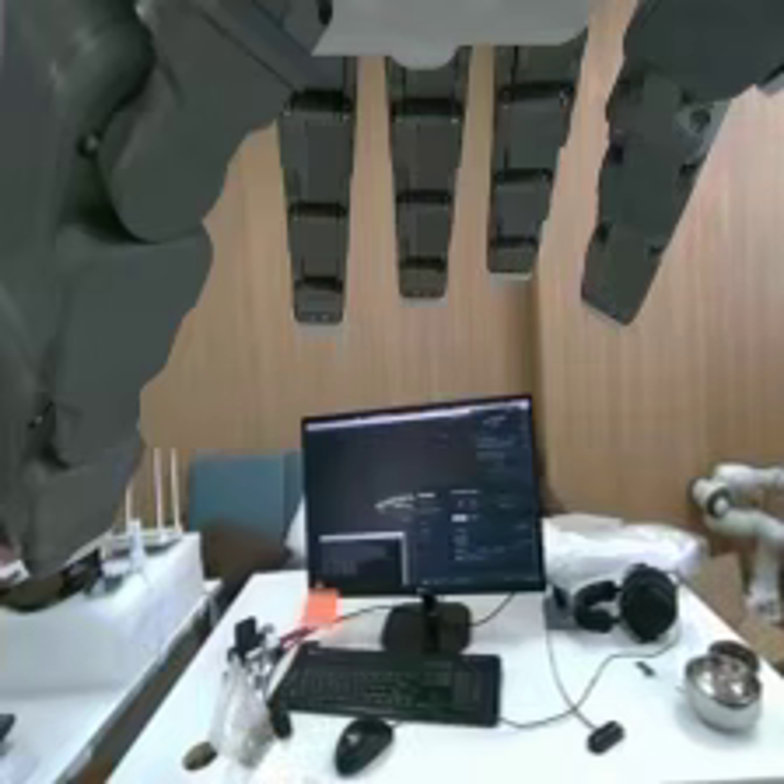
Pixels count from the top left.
What is the length of the dark monitor at its widest or tallest, whichever is longer?
(A) 113 cm (B) 24 cm (C) 52 cm
Answer: (C)
What is the direct line distance between the dark monitor seen at (435, 498) and the keyboard seen at (397, 687)?
(A) 9 cm (B) 17 cm (C) 31 cm
Answer: (C)
